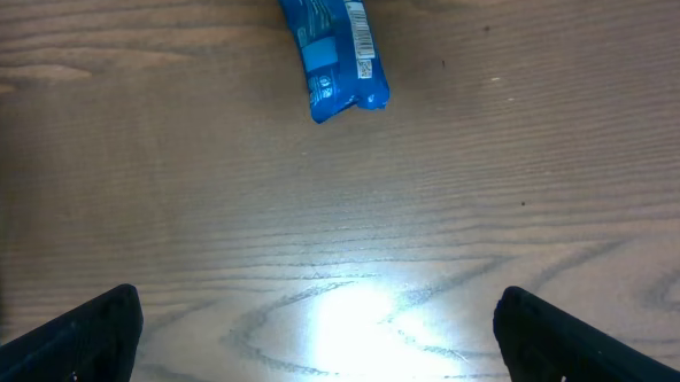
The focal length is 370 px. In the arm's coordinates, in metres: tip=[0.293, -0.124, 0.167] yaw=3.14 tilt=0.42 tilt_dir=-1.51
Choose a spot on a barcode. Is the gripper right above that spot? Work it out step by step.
Barcode: pixel (356, 14)
Going straight down, the gripper lands at: (321, 214)
Error right in the image ≈ 0.021 m
Error up in the image ≈ 0.131 m
Image right, in the arm's axes = (cos(yaw), sin(yaw)) = (cos(3.14), sin(3.14)) = (-1.000, 0.002)
Image up, in the arm's axes = (-sin(yaw), cos(yaw)) = (-0.002, -1.000)
Move = error right × image right + error up × image up = 0.021 × (-1.000, 0.002) + 0.131 × (-0.002, -1.000) = (-0.021, -0.131) m
Goal = tip + move = (0.293, -0.124) + (-0.021, -0.131) = (0.272, -0.255) m
Distance to move = √((-0.021)² + (-0.131)²) = 0.133 m
Lined up (within 0.02 m)? 0.133 ≥ 0.02, so no
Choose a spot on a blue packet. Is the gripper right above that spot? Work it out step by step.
Blue packet: pixel (321, 2)
Going straight down, the gripper lands at: (321, 214)
Error right in the image ≈ -0.001 m
Error up in the image ≈ 0.138 m
Image right, in the arm's axes = (cos(yaw), sin(yaw)) = (cos(3.14), sin(3.14)) = (-1.000, 0.002)
Image up, in the arm's axes = (-sin(yaw), cos(yaw)) = (-0.002, -1.000)
Move = error right × image right + error up × image up = -0.001 × (-1.000, 0.002) + 0.138 × (-0.002, -1.000) = (0.001, -0.138) m
Goal = tip + move = (0.293, -0.124) + (0.001, -0.138) = (0.294, -0.262) m
Distance to move = √(0.001² + (-0.138)²) = 0.138 m
Lined up (within 0.02 m)? 0.138 ≥ 0.02, so no
